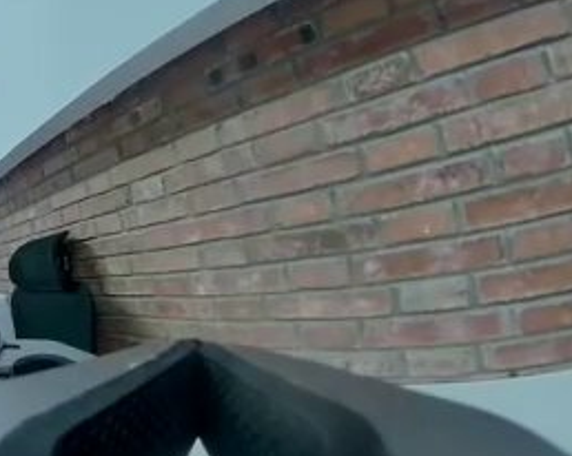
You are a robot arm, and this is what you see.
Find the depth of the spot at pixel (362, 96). about 504mm
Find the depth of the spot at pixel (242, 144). about 604mm
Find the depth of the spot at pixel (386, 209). about 532mm
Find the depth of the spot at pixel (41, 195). about 944mm
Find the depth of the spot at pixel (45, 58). about 595mm
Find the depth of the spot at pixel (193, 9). about 426mm
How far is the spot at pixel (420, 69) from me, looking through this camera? about 463mm
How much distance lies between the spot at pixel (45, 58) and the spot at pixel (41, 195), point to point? about 536mm
